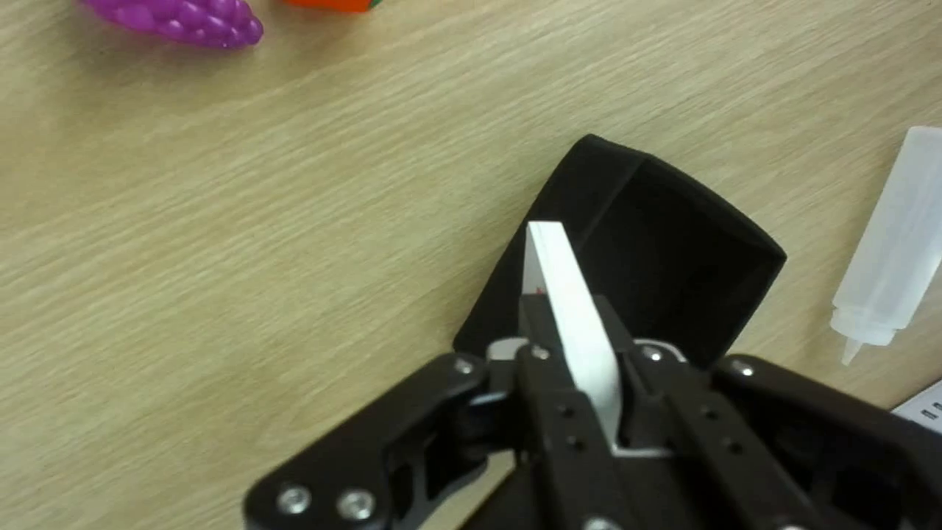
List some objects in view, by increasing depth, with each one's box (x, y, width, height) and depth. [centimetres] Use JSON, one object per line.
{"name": "black container", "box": [454, 135, 332, 232], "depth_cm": 38.2}
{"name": "white plastic object", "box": [831, 127, 111, 237], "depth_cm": 40.7}

